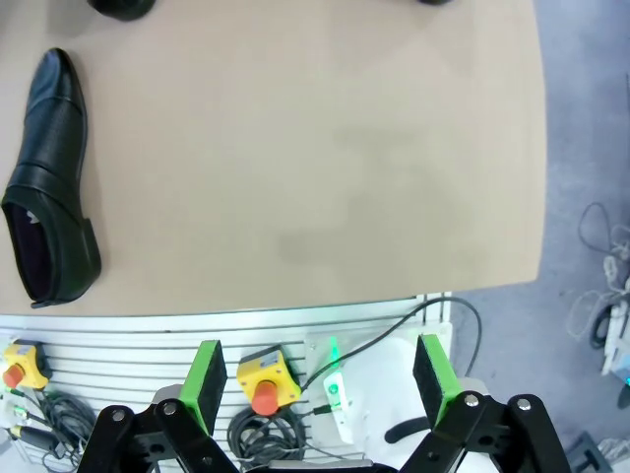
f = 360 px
In this photo, of the spot at 600,222 and the spot at 425,371, the one closer to the camera is the spot at 425,371.
Of the spot at 152,41 and the spot at 425,346, nearest the camera position is the spot at 425,346.
The camera depth at the spot at 175,254 is 36 centimeters.
Measured point to point, the spot at 600,222 and the spot at 152,41 are 191 centimeters apart.
The estimated depth of the spot at 154,77 from the camera is 31 centimeters.
The straight-line distance between the spot at 175,254 and the spot at 154,77 is 19 centimeters.
